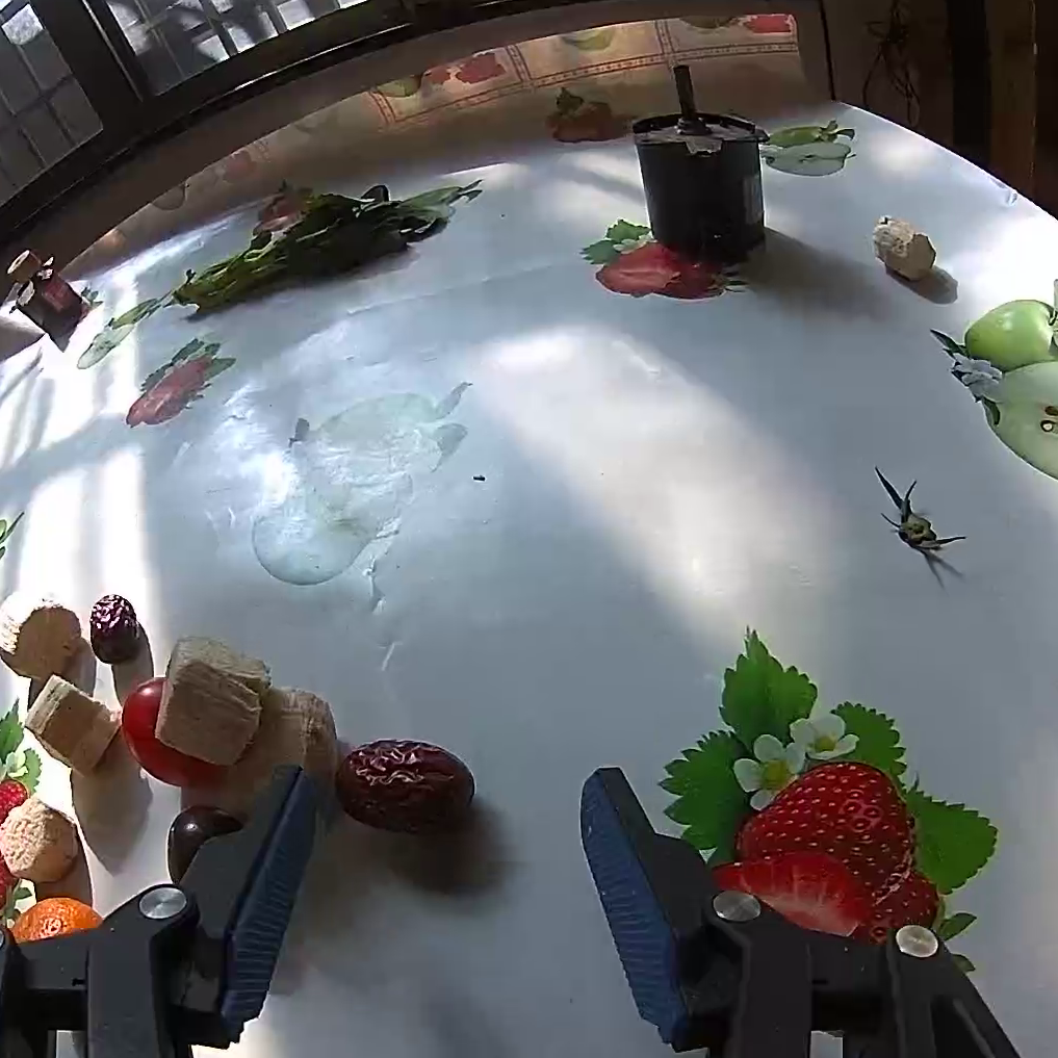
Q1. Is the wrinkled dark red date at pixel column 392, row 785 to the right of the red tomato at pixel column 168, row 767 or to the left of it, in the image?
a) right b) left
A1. a

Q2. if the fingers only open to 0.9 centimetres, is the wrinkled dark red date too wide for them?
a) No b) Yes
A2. b

